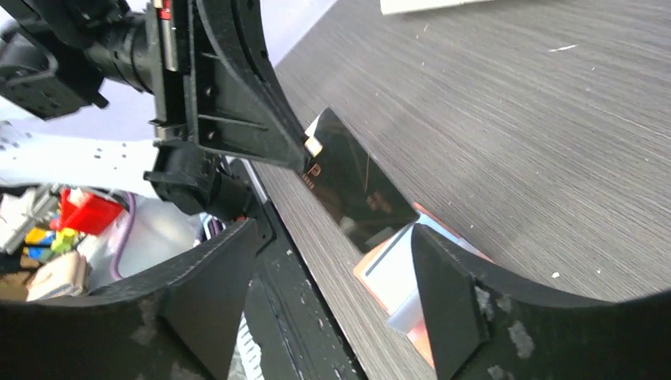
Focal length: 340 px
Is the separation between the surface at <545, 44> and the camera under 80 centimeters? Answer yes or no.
Yes
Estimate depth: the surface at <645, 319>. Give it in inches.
Somewhere near 1.6 inches.
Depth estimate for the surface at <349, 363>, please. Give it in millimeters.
The surface at <349, 363> sits about 344 millimeters away.
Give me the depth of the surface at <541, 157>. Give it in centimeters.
Around 32.4 centimeters.
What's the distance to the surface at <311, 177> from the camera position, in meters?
About 0.215 meters from the camera.
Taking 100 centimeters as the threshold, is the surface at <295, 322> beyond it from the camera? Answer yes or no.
No
